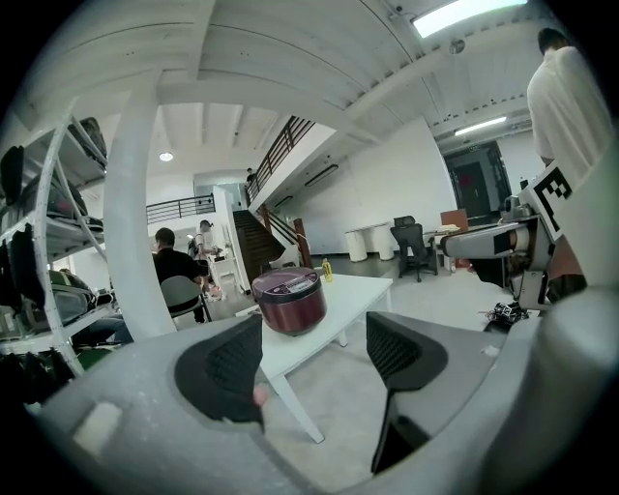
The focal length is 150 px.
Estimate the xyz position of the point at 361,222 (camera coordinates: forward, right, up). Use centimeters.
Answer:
(346.9, 123.1, 51.0)

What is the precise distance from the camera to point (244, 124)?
14.650 ft

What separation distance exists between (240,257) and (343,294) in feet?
7.690

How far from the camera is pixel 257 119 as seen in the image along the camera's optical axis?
443.7 cm

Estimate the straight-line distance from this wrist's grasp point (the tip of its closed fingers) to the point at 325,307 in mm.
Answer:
465

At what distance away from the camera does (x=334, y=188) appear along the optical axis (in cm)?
382.1

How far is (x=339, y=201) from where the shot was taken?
3.803 meters

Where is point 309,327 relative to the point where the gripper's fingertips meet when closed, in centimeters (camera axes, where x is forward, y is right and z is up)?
(35.8, -1.6, -24.1)

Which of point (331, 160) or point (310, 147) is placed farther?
point (331, 160)

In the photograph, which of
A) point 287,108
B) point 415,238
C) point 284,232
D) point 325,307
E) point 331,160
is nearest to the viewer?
point 325,307

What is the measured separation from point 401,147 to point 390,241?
1.897 meters

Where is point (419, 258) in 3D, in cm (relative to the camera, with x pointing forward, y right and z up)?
(200.0, 171.4, -24.3)

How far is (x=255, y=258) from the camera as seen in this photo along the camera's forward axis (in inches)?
146.79

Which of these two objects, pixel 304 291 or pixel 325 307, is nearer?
pixel 304 291

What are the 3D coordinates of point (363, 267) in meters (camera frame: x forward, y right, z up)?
(2.767, 1.025, -0.475)

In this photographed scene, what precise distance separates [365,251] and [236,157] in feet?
22.369

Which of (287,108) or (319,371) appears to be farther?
(287,108)

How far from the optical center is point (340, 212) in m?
3.877

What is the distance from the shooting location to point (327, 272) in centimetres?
104.5

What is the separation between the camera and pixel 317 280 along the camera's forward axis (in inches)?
20.48

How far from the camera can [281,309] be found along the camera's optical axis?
0.447m

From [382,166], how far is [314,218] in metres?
2.598

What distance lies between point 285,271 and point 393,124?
3.325m

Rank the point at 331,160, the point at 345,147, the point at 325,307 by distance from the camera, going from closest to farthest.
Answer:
the point at 325,307
the point at 345,147
the point at 331,160

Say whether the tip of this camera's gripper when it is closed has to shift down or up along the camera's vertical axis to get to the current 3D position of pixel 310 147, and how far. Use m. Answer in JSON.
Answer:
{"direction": "up", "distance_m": 1.845}

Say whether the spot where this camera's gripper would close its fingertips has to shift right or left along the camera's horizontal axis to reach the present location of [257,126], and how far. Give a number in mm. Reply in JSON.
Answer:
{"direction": "left", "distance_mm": 2198}

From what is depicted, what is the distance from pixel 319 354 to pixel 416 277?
2.047m
